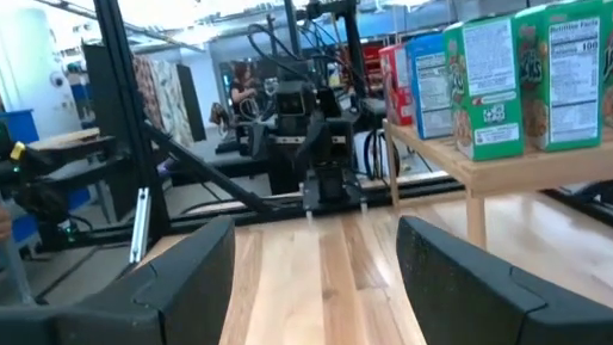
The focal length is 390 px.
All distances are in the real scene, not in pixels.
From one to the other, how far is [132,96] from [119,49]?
9.0 cm

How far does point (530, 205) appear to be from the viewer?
668 mm

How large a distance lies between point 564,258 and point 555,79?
27.7cm

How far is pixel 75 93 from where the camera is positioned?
3853 mm

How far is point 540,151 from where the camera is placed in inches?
14.16

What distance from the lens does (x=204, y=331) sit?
3.08 inches

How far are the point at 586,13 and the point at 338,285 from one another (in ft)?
1.267

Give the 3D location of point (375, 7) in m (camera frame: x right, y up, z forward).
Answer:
(0.765, 1.852, 4.341)

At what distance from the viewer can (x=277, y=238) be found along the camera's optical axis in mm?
699

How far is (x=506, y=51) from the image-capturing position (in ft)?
1.084

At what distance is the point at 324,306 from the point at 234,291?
0.140 metres

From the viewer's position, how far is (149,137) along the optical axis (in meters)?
0.751

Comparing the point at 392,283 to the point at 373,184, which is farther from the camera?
the point at 373,184

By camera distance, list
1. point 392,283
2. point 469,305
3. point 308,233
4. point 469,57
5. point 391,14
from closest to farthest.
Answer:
point 469,305 < point 469,57 < point 392,283 < point 308,233 < point 391,14

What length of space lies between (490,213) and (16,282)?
2798 mm

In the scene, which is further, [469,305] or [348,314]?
[348,314]

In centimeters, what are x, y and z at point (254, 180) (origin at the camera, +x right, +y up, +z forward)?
(-17.0, -2.7, 123.9)

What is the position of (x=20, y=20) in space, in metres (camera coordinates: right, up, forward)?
(-2.708, 1.435, 3.423)

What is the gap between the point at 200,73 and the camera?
4690 millimetres

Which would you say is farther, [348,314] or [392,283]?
[392,283]

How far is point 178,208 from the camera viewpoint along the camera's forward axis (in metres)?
0.934

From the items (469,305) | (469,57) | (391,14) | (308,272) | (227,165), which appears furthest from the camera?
(391,14)

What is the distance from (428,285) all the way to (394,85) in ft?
1.850
